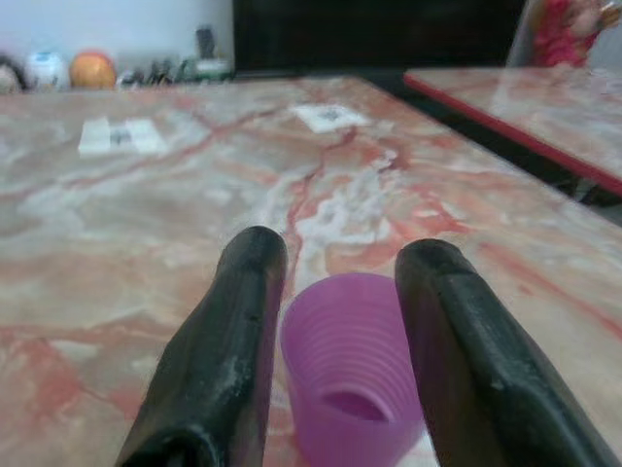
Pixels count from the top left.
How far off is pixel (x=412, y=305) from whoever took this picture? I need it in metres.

around 0.090m

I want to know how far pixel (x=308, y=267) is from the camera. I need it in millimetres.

around 316mm

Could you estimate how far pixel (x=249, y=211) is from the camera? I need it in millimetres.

around 373mm

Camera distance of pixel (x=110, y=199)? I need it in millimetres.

around 373mm

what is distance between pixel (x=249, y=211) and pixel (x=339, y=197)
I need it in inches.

around 3.7in

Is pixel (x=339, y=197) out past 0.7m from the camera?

no

